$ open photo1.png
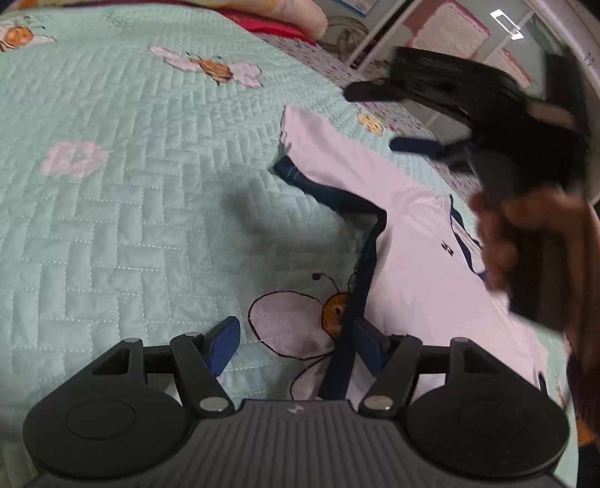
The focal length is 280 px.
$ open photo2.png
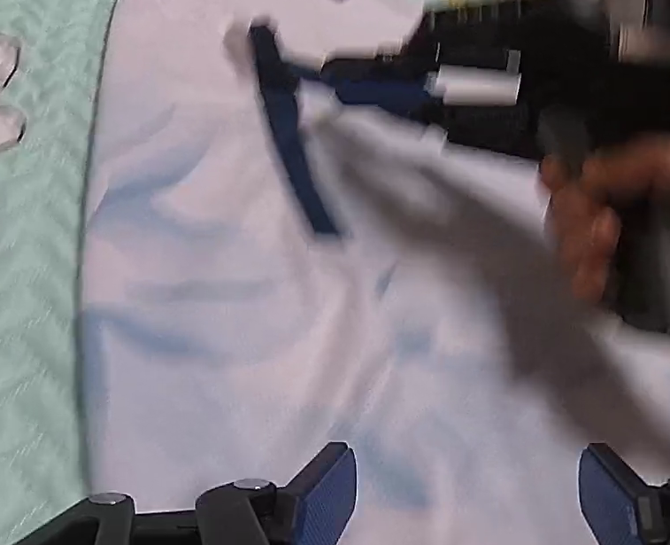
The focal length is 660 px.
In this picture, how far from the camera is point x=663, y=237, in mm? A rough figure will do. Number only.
242

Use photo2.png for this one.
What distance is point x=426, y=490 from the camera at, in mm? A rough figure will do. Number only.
199

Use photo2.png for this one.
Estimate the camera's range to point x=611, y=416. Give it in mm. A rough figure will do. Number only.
271

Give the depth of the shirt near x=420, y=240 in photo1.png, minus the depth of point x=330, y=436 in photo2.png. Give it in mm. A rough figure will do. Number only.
127

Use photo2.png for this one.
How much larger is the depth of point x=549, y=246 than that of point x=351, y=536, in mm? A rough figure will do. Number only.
190

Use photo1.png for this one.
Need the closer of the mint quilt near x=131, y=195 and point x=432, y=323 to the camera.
mint quilt near x=131, y=195

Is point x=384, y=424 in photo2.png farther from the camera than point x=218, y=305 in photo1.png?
yes

